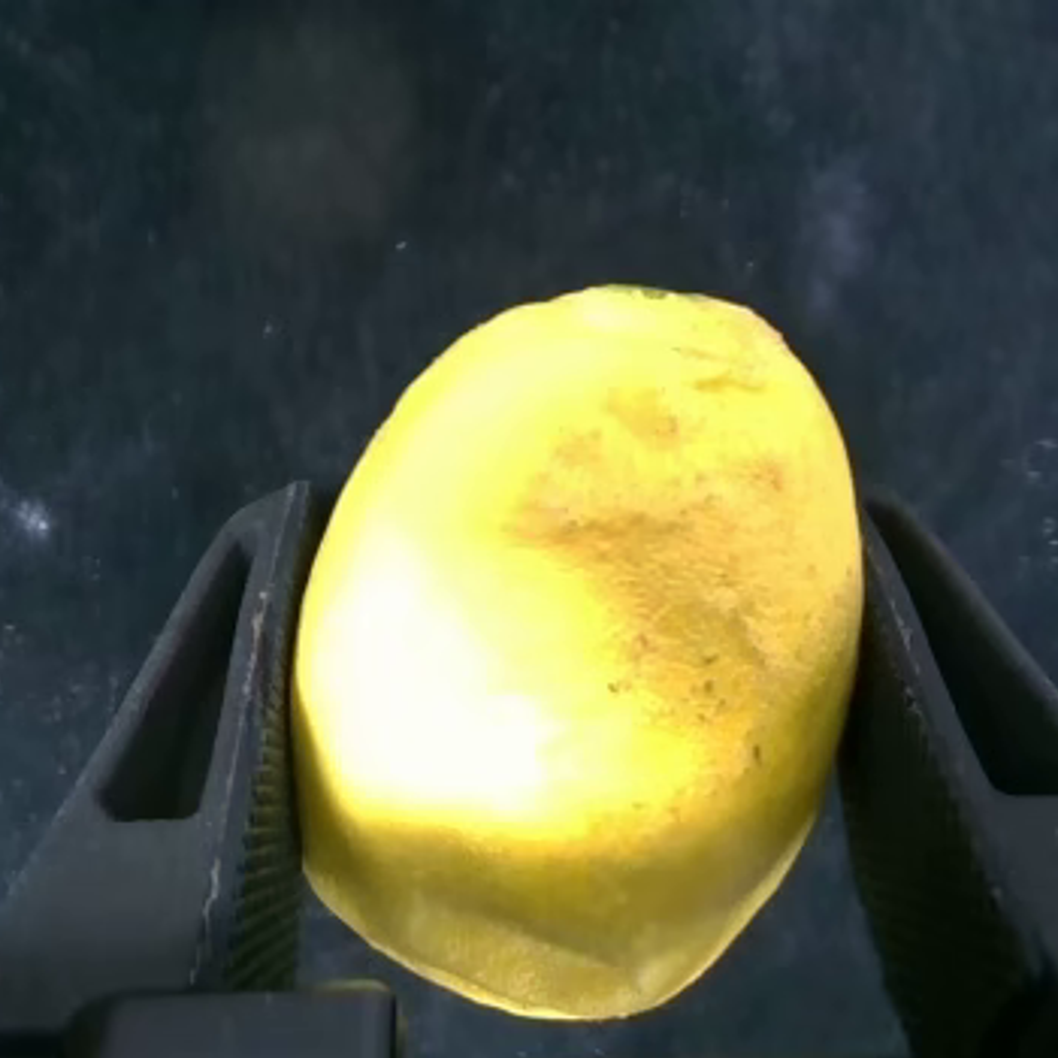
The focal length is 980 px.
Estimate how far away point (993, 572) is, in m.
0.177
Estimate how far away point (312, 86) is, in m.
0.133
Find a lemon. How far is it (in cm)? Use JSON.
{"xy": [584, 606], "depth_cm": 7.8}
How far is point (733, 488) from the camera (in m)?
0.082
